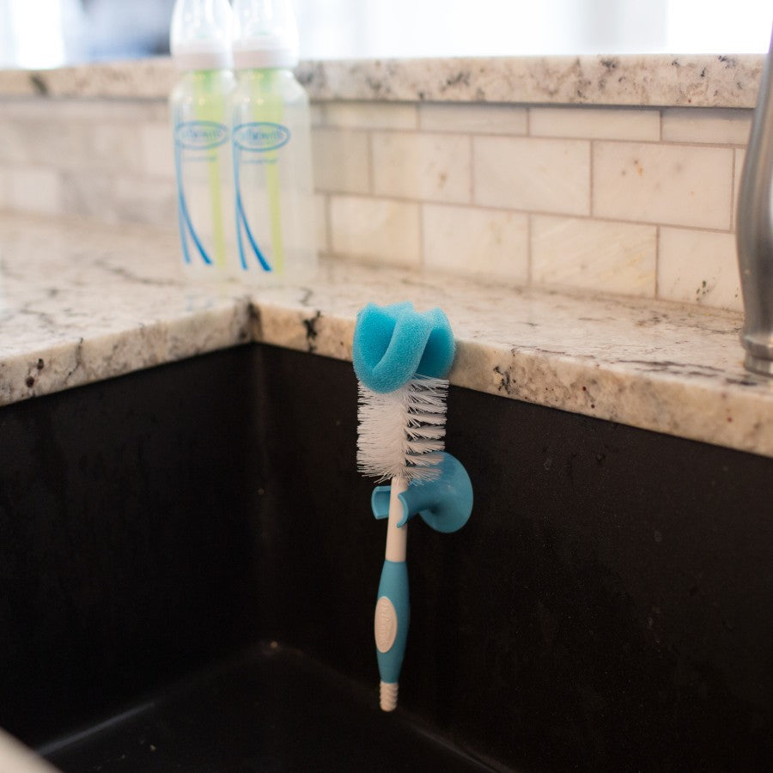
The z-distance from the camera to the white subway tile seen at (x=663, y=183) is 1.113 m.
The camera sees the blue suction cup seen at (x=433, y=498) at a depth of 1.047 m.
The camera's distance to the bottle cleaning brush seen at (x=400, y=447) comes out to 1.017 m.
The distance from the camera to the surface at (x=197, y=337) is 1.141 m.
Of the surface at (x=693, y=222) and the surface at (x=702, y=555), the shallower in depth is the surface at (x=702, y=555).
